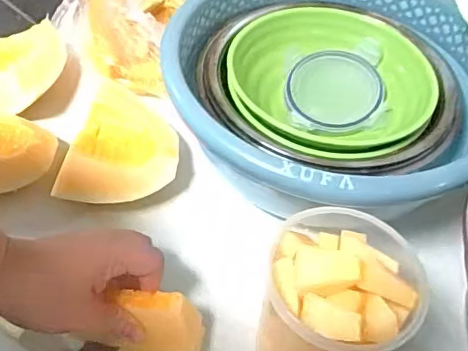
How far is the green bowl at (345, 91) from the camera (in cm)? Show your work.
Endpoints: (227, 82), (439, 82)
True span ≈ 21.8 cm
Span in pixels = 439 − 227 = 212 px
Focal length ≈ 540 px
Distance from the camera = focal length × true span ÷ span in pixels = 540 × 21.8 ÷ 212 = 55.5 cm
